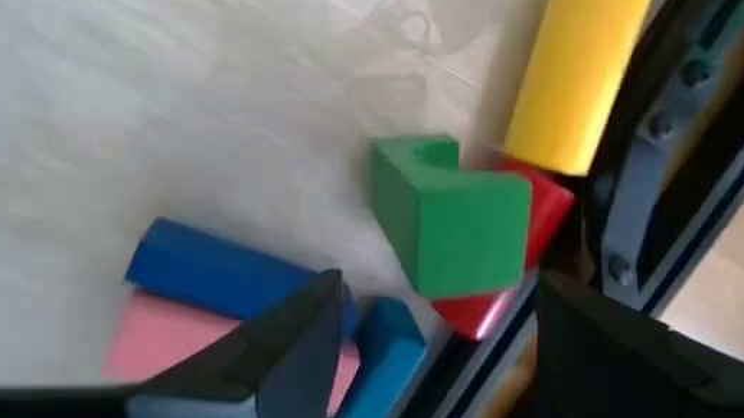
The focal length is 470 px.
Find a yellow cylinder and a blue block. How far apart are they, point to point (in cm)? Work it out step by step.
Yellow cylinder: at (597, 0), depth ≈ 14.8 cm
Blue block: at (206, 273), depth ≈ 14.6 cm
Difference across the image ≈ 15.1 cm
Depth difference = 14.8 - 14.6 = 0.2 cm
Distance = √(difference across the image² + depth difference²) = √(15.1² + 0.2²) = 15.1 cm
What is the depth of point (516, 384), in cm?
22.3
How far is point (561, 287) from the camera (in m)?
0.097
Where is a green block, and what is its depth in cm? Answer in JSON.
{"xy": [450, 211], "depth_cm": 12.6}
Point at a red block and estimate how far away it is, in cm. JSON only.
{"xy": [473, 313], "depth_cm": 17.0}
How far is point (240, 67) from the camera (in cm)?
15.0
